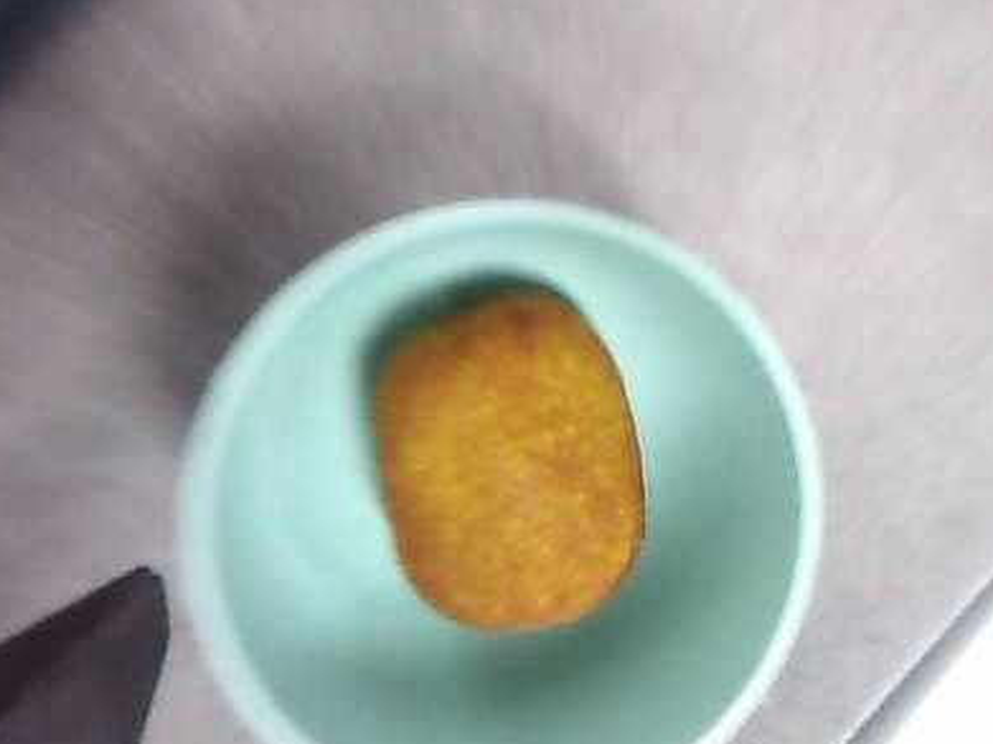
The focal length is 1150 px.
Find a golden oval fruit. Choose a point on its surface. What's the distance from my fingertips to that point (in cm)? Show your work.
Where the fingertips would meet: at (607, 593), depth: about 12.3 cm
Golden oval fruit: at (511, 460), depth: about 23.1 cm
Forward = object depth - fingertip depth = 23.1 - 12.3 = 10.8 cm
Right of the fingertips: about -1.8 cm
Down from the fingertips: about -0.1 cm
Distance = sqrt(forward^2 + right^2 + down^2) = sqrt(10.8^2 + (-1.8)^2 + (-0.1)^2) = 10.9 cm
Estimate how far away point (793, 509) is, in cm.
23.6
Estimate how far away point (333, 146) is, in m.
0.26
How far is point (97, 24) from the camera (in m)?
0.25
